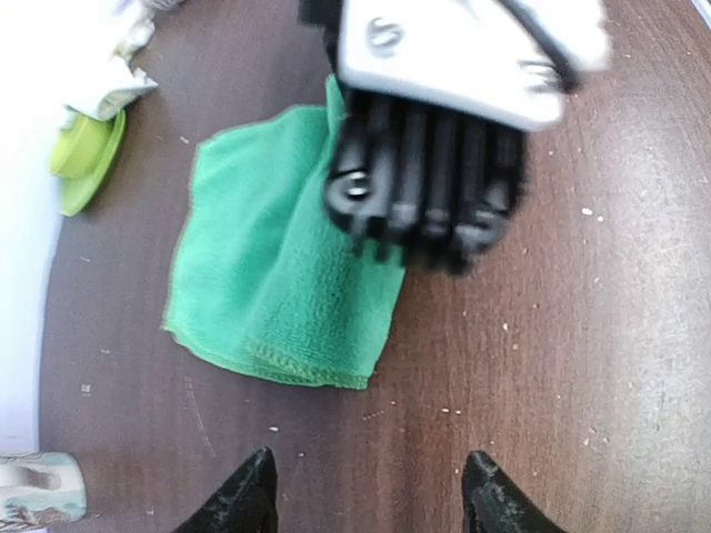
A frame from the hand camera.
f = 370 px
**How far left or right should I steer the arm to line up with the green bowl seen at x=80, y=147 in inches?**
left: 13

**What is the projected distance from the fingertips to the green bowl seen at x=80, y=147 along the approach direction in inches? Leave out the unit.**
11

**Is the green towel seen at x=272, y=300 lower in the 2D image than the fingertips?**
Nope

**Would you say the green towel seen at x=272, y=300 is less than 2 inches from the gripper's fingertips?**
Nope

